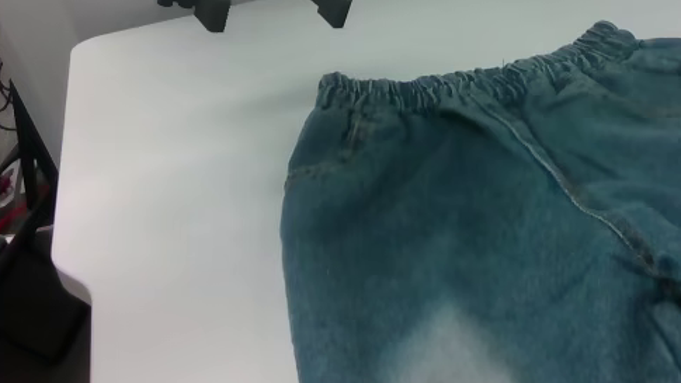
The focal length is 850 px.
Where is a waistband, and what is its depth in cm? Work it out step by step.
Pixel: (603, 42)
Opposite edges: (319, 107), (638, 45)
Apparent span = sqrt((638 - 319)^2 + (107 - 45)^2) = 325 px
Real span: about 24.0 cm
Depth = focal length * real span / apparent span = 850 * 24.0 / 325 = 62.8 cm
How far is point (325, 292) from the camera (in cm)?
43.7
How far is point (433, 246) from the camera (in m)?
0.468
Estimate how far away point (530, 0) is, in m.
0.792
